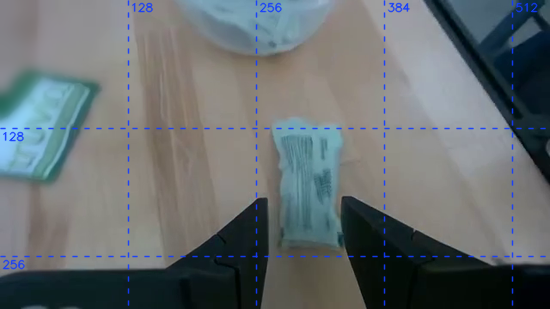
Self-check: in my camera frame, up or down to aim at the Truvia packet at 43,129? up
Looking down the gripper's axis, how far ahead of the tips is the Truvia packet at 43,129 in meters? 0.020 meters
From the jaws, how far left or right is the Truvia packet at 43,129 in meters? 0.112 meters left
